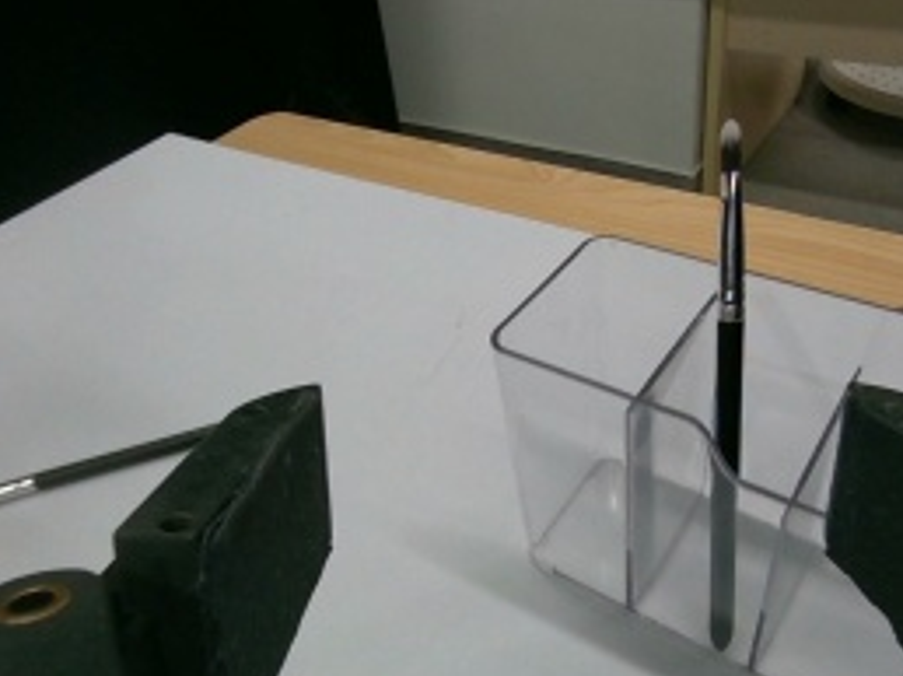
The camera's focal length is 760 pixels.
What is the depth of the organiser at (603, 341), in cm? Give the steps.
Real span ≈ 11.4 cm
Opposite edges: (654, 626), (810, 293)
Span in the image = √((810 − 654)² + (626 − 293)²) = 368 px
Depth = focal length × real span / span in the image = 760 × 11.4 / 368 = 23.5 cm
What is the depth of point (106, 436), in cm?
34.4
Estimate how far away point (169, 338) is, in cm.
39.4
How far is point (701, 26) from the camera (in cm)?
132.9
